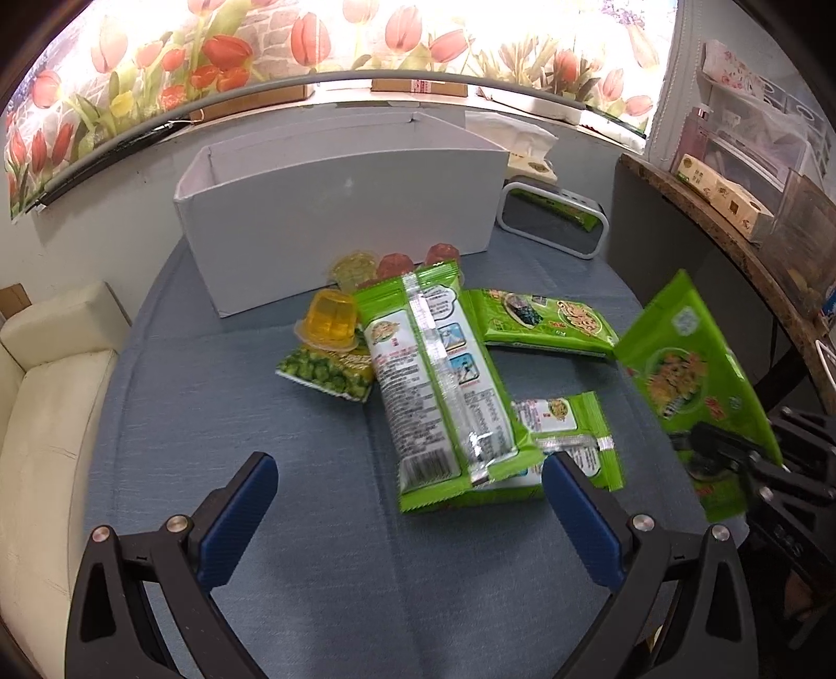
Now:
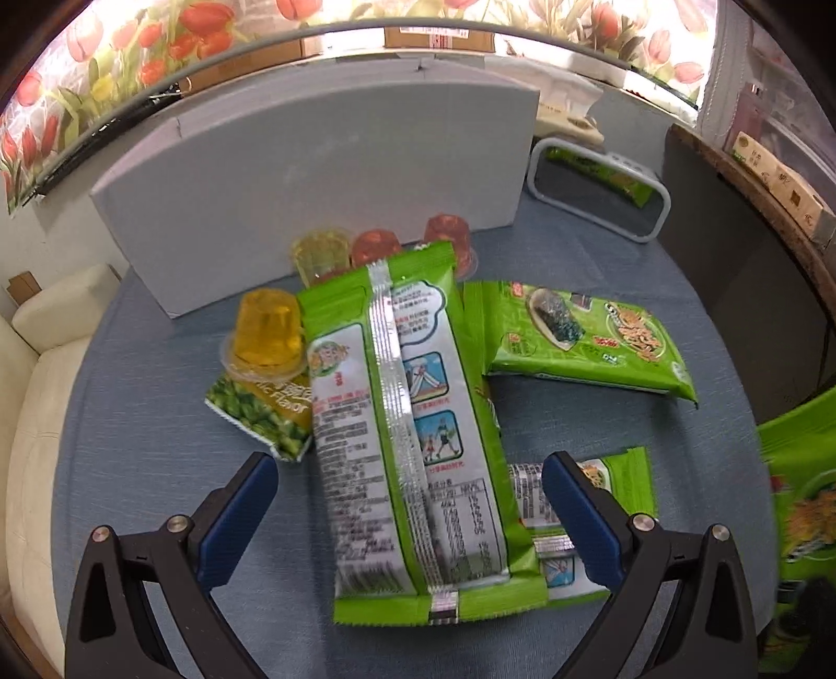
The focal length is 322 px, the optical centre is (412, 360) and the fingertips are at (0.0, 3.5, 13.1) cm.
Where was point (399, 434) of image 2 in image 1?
[440, 368]
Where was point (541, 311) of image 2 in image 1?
[512, 306]
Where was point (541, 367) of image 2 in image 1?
[516, 338]
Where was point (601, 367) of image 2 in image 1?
[556, 338]
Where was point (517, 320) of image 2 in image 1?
[497, 312]
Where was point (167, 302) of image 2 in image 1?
[222, 302]
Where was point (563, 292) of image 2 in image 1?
[526, 295]
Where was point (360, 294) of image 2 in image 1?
[397, 293]
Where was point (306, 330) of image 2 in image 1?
[362, 317]
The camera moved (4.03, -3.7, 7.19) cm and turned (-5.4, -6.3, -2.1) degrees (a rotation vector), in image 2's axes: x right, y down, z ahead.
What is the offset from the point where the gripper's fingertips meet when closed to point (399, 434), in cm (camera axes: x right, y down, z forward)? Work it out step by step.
In image 1: (440, 368)
Lens distortion: small
Corrected for the turn = (440, 368) rotated by (5.4, 6.3, 2.1) degrees = (477, 339)
Parallax in y = 339 - 434 = -95 px
Pixels from centre = 339 - 360 = -21 px
Depth = (focal length · move down - pixels from centre · move ahead) / parallax = (322 · (-3.7) - (-21) · 7.19) / (-95) = (-1191.4 - (-150.99)) / (-95) = -1040.41 / (-95) = 11.0 cm
Right of the camera = (x - centre x) · depth / focal length = (399 - 412) · 11.0 / 322 = -0.4 cm
Down from the camera = (y - centre y) · depth / focal length = (434 - 360) · 11.0 / 322 = 2.5 cm
From the fingertips = (right, down, depth) - fingertips = (-0.4, 2.5, 11.0) - (0.0, 3.5, 13.1) = (-0.4, -1.0, -2.1) cm
Between the fingers? maybe
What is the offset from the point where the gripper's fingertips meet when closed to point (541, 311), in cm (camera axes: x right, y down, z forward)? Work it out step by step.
In image 1: (512, 306)
Lens distortion: small
Corrected for the turn = (512, 306) rotated by (5.4, 6.3, 2.1) degrees = (558, 276)
Parallax in y = 276 - 311 = -35 px
Pixels from centre = 276 - 360 = -84 px
Depth = (focal length · move down - pixels from centre · move ahead) / parallax = (322 · (-3.7) - (-84) · 7.19) / (-35) = (-1191.4 - (-603.96)) / (-35) = -587.44 / (-35) = 16.8 cm
Right of the camera ≈ 7.1 cm
Down from the camera ≈ -2.8 cm
From the fingertips = (right, down, depth) - fingertips = (7.1, -2.8, 16.8) - (0.0, 3.5, 13.1) = (7.1, -6.3, 3.7) cm
Between the fingers? no
